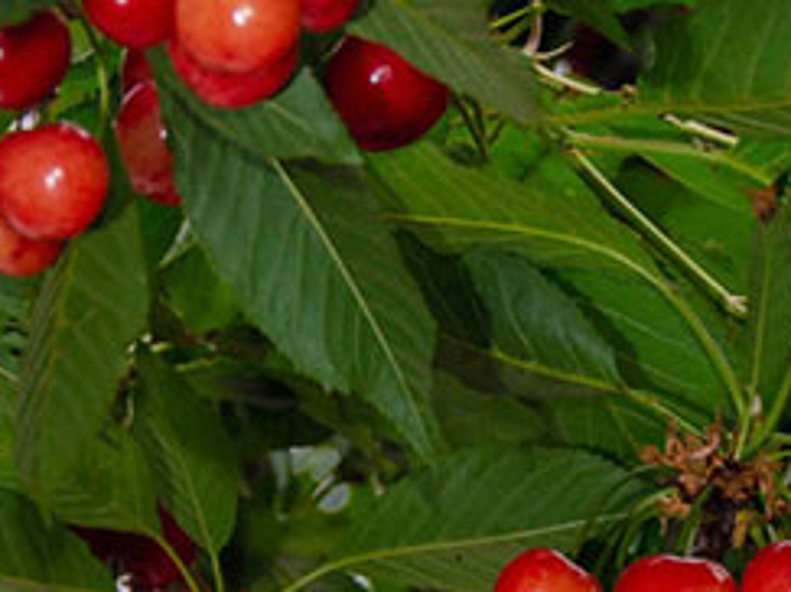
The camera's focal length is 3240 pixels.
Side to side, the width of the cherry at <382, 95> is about 0.021 metres.
